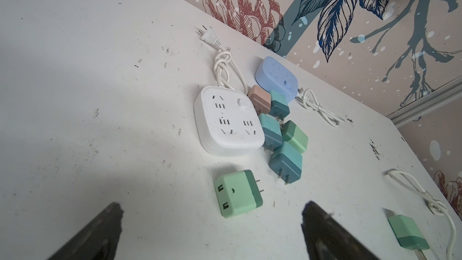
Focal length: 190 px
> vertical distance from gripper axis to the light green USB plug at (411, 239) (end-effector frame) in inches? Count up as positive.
-10.0
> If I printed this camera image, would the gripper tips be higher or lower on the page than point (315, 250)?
higher
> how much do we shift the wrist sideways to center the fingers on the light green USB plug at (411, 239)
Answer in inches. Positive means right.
13.7
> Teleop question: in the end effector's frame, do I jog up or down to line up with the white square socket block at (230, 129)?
down
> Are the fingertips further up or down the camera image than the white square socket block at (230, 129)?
down
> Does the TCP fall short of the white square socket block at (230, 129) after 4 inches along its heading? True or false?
true
